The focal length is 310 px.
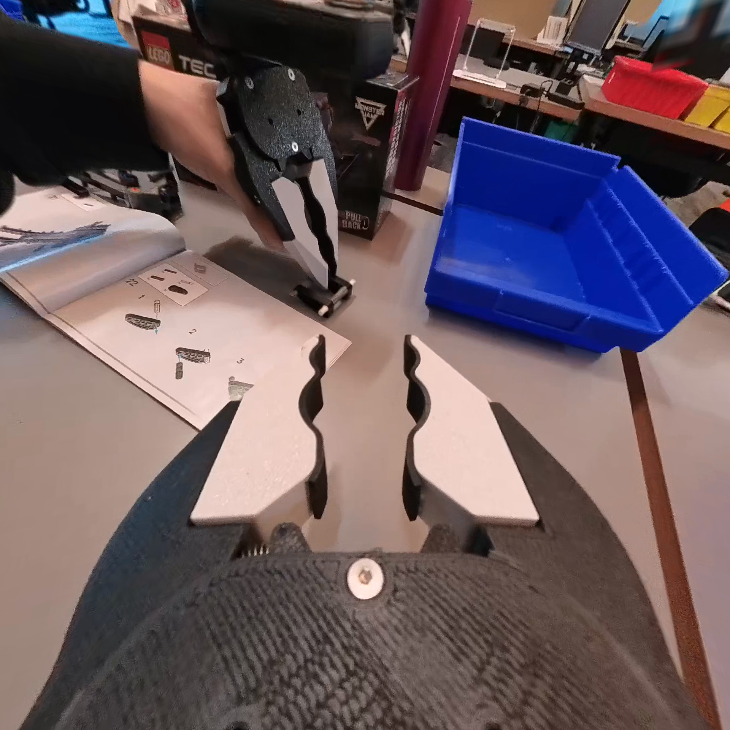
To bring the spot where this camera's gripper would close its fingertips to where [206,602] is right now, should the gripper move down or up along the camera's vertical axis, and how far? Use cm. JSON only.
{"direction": "down", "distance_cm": 5.1}

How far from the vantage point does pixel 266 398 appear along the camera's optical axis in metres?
0.093

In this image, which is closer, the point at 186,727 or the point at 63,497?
the point at 186,727

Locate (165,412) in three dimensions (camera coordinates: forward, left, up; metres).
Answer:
(0.201, 0.130, -0.031)

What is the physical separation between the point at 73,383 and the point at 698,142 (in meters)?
2.000

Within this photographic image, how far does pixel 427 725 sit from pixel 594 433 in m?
0.274

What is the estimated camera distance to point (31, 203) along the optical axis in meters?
0.315

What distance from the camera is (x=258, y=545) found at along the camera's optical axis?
0.066 m

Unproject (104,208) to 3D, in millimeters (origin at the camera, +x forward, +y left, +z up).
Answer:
(325, 276, 167)

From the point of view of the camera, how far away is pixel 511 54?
2.642 metres

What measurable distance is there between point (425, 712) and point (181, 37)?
460 mm

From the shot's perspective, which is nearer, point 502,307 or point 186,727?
point 186,727

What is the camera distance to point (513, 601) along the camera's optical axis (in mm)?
47

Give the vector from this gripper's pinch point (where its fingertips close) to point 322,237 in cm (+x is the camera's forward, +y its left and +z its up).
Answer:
(12.1, 3.8, 9.9)

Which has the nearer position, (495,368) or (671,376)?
(495,368)

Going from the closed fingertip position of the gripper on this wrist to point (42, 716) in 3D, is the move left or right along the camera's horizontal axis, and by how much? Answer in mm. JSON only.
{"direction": "left", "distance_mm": 42}

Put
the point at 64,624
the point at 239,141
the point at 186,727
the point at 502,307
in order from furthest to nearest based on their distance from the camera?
the point at 502,307 > the point at 239,141 > the point at 64,624 > the point at 186,727

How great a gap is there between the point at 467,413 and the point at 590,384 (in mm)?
260

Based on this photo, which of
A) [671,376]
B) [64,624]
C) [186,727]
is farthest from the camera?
[671,376]

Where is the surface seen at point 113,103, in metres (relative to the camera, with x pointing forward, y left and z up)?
(0.196, 0.161, 0.167)

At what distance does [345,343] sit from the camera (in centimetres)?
26.2

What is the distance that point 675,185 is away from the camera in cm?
150.3

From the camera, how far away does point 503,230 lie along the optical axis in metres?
0.443

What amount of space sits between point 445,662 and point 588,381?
311mm

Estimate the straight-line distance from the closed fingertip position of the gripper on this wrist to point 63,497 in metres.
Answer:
0.182

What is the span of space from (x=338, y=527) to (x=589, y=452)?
19.8cm

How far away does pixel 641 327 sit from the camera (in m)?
0.257
